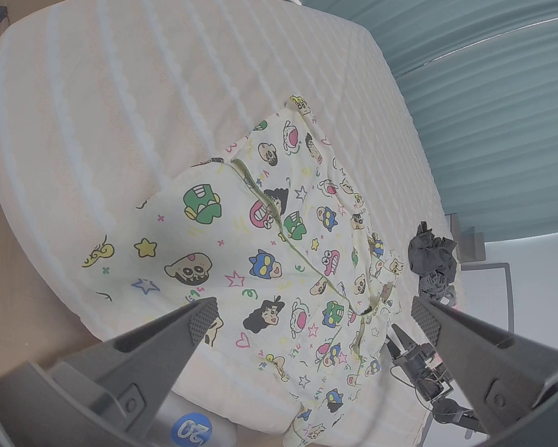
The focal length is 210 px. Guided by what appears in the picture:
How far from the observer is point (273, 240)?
0.304 m

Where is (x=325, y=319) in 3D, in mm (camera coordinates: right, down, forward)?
(79, 176, 354)

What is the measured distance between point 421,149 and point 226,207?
1.243m

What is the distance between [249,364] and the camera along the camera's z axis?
26.0 cm

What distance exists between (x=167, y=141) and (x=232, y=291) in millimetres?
198

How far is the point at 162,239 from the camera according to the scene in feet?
0.709

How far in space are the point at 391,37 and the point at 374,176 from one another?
48.12 inches

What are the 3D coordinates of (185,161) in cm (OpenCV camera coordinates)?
(-11.7, -7.3, 24.2)

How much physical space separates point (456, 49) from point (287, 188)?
1.478 meters

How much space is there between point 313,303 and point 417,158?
1.001m

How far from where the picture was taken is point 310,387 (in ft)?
1.023

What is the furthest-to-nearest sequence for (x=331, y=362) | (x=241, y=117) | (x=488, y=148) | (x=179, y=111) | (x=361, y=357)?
(x=488, y=148)
(x=361, y=357)
(x=331, y=362)
(x=241, y=117)
(x=179, y=111)

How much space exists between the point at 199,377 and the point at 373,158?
629mm

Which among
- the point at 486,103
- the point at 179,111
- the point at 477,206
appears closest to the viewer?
the point at 179,111

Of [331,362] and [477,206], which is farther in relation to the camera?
[477,206]

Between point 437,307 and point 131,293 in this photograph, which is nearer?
point 437,307

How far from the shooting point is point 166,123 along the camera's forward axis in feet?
0.750

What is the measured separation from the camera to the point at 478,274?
1241 millimetres

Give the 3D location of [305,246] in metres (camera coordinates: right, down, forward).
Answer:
(0.043, 0.038, 0.342)

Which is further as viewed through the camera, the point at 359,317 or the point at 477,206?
the point at 477,206

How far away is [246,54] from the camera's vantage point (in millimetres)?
311

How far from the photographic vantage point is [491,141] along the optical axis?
0.889 m

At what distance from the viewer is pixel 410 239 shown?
677 mm
